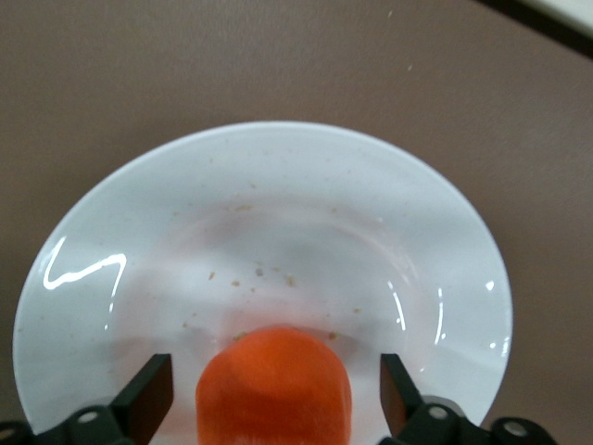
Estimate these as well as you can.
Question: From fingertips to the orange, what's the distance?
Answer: 0.025 m

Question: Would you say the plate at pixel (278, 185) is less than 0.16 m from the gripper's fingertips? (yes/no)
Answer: Yes

